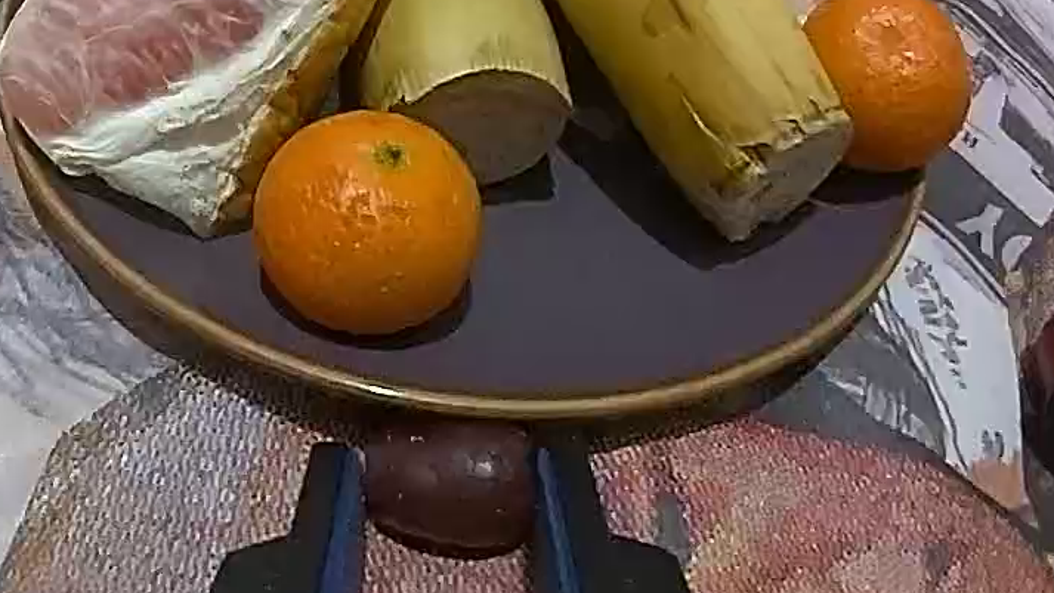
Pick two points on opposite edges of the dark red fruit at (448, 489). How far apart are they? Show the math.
Real size ≈ 1.9 cm
Endpoints: (448, 423), (448, 556)
Size in pixels = 556 − 423 = 133 px
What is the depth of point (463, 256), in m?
0.131
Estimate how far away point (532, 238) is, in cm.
15.9
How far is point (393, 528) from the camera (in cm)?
12.1
